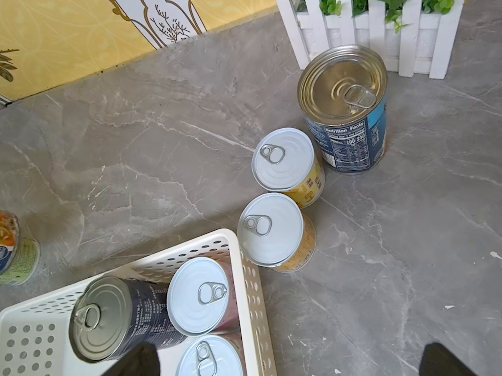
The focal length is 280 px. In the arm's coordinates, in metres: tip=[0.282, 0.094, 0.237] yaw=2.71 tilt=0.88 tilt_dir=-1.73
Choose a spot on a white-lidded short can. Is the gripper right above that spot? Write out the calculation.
White-lidded short can: at (277, 236)
Where the gripper would land: (350, 330)
Gap right in the image ≈ -0.064 m
Gap up in the image ≈ 0.086 m
Image right, in the arm's axes = (cos(yaw), sin(yaw)) = (cos(2.71), sin(2.71)) = (-0.908, 0.418)
Image up, in the arm's axes = (-sin(yaw), cos(yaw)) = (-0.418, -0.908)
Move = gap right * image right + gap up * image up = -0.064 * (-0.908, 0.418) + 0.086 * (-0.418, -0.908) = (0.022, -0.105) m
Target = tip + move = (0.282, 0.094) + (0.022, -0.105) = (0.304, -0.011) m
Length of the move = sqrt(0.022^2 + (-0.105)^2) = 0.107 m
Lined up (within 0.02 m)? 0.107 >= 0.02, so no
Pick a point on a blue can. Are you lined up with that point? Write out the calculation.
Blue can: at (343, 80)
Where the gripper would land: (350, 330)
Gap right in the image ≈ 0.020 m, after correcting for the viewing angle (in raw pixels, the point is left of the landing spot)
Gap up in the image ≈ 0.215 m
Image right, in the arm's axes = (cos(yaw), sin(yaw)) = (cos(2.71), sin(2.71)) = (-0.908, 0.418)
Image up, in the arm's axes = (-sin(yaw), cos(yaw)) = (-0.418, -0.908)
Move = gap right * image right + gap up * image up = 0.020 * (-0.908, 0.418) + 0.215 * (-0.418, -0.908) = (-0.108, -0.187) m
Target = tip + move = (0.282, 0.094) + (-0.108, -0.187) = (0.174, -0.093) m
Length of the move = sqrt((-0.108)^2 + (-0.187)^2) = 0.216 m
Lined up (within 0.02 m)? 0.216 >= 0.02, so no
